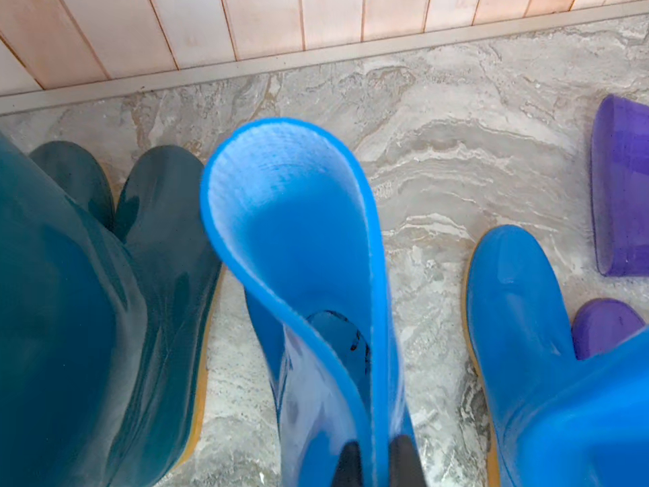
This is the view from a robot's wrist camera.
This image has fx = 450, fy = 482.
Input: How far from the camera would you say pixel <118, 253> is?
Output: It's roughly 10.1 inches from the lens.
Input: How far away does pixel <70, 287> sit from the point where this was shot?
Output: Roughly 7.8 inches.
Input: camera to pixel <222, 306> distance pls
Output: 15.9 inches from the camera.
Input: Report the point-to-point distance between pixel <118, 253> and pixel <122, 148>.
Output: Straight line: 8.8 inches.
